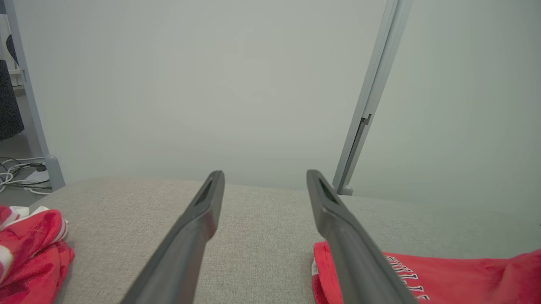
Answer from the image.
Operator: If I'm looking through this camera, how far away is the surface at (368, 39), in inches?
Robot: Roughly 22.2 inches.
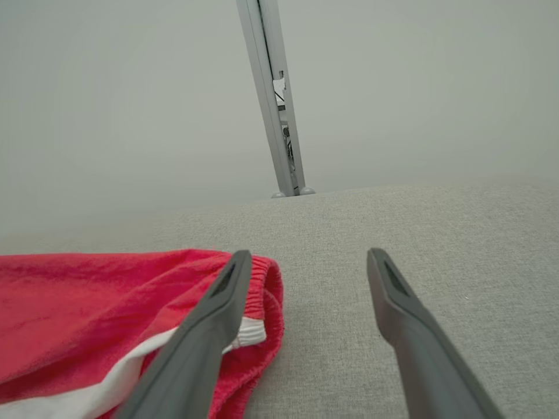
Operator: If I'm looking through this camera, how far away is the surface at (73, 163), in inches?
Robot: Roughly 29.5 inches.
